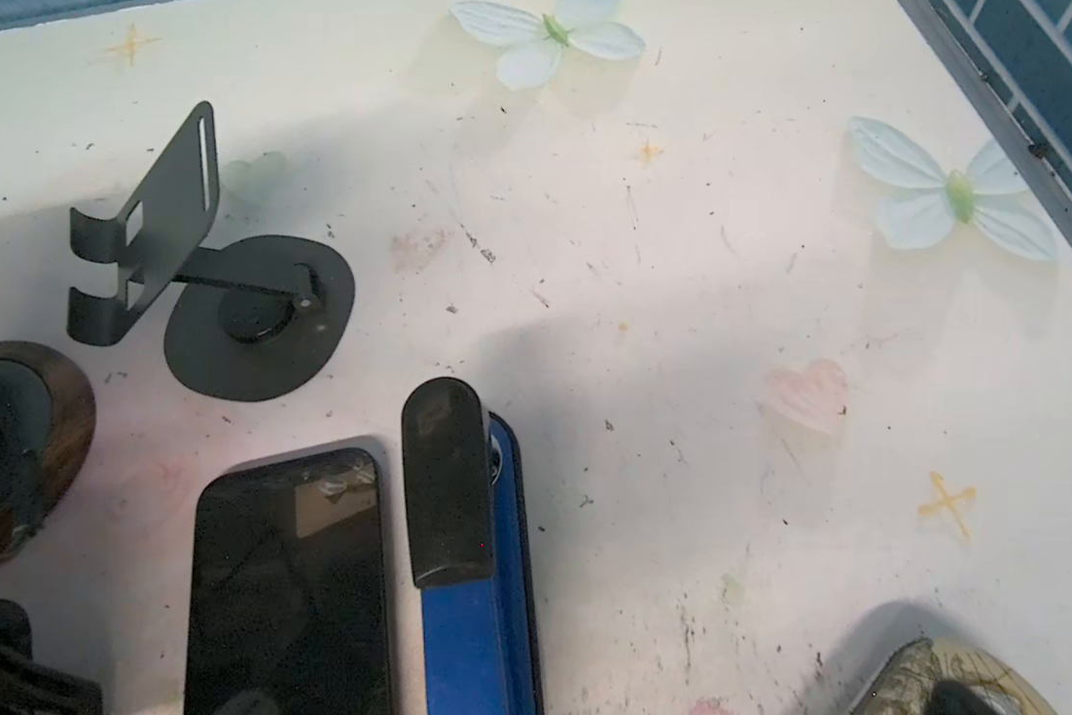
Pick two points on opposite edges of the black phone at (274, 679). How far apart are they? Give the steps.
Physical size ≈ 7.3 cm
Opposite edges: (185, 685), (391, 673)
Apparent size = √((391 - 185)² + (685 - 673)²) = 206 px
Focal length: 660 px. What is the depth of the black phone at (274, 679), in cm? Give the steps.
Distance = focal length × physical size / apparent size = 660 × 7.3 / 206 = 23.4 cm
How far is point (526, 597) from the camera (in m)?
0.247
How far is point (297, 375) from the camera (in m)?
0.295
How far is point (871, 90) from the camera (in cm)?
37.5
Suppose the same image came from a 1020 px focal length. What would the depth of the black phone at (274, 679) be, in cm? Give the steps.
Distance = focal length × physical size / apparent size = 1020 × 7.3 / 206 = 36.1 cm
